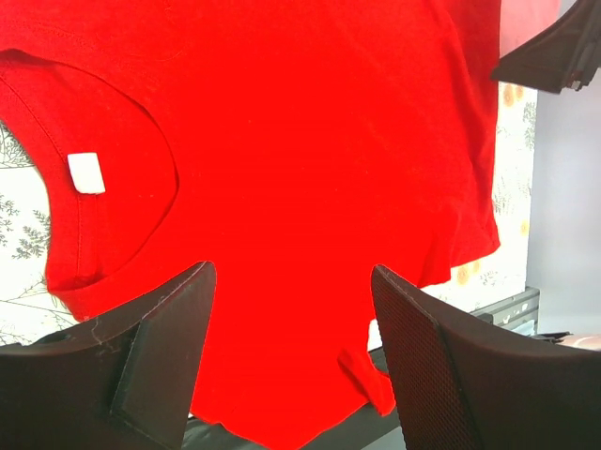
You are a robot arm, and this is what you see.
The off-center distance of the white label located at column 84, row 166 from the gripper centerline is 13 centimetres to the left.
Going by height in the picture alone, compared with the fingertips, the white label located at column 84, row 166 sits higher.
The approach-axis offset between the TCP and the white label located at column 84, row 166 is 10 centimetres.
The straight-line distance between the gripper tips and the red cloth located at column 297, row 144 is 22 centimetres.
